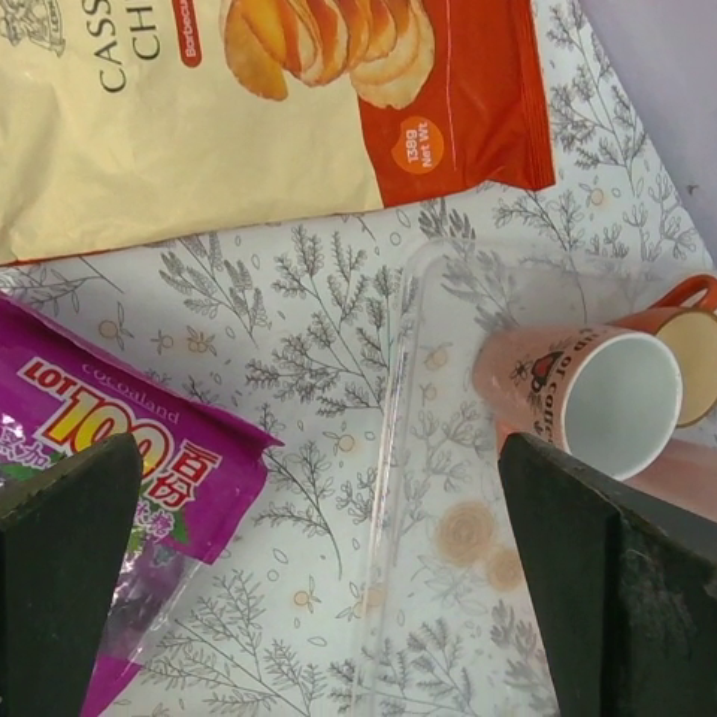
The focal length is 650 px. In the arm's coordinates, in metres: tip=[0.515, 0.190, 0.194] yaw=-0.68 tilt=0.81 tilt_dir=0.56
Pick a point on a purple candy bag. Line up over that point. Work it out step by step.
Purple candy bag: pixel (29, 395)
Going straight down, the gripper lands at: (205, 364)
Offset right in the image ~ -0.073 m
Offset up in the image ~ -0.001 m
Image right, in the arm's axes = (cos(yaw), sin(yaw)) = (cos(-0.68), sin(-0.68)) = (0.778, -0.629)
Image up, in the arm's axes = (-sin(yaw), cos(yaw)) = (0.629, 0.778)
Move = offset right * image right + offset up * image up = -0.073 * (0.778, -0.629) + (-0.001) * (0.629, 0.778) = (-0.057, 0.045) m
Goal = tip + move = (0.515, 0.190) + (-0.057, 0.045) = (0.458, 0.235) m
Length of the move = sqrt((-0.057)**2 + 0.045**2) = 0.073 m
Lined up before the move (within 0.02 m)? 0.073 >= 0.02, so no
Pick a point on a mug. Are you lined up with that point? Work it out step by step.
Mug: pixel (569, 359)
Going straight down, the gripper lands at: (205, 364)
Offset right in the image ~ 0.144 m
Offset up in the image ~ 0.005 m
Image right, in the arm's axes = (cos(yaw), sin(yaw)) = (cos(-0.68), sin(-0.68)) = (0.778, -0.629)
Image up, in the arm's axes = (-sin(yaw), cos(yaw)) = (0.629, 0.778)
Move = offset right * image right + offset up * image up = 0.144 * (0.778, -0.629) + 0.005 * (0.629, 0.778) = (0.115, -0.087) m
Goal = tip + move = (0.515, 0.190) + (0.115, -0.087) = (0.630, 0.103) m
Length of the move = sqrt(0.115**2 + (-0.087)**2) = 0.144 m
Lined up (within 0.02 m)? 0.144 >= 0.02, so no
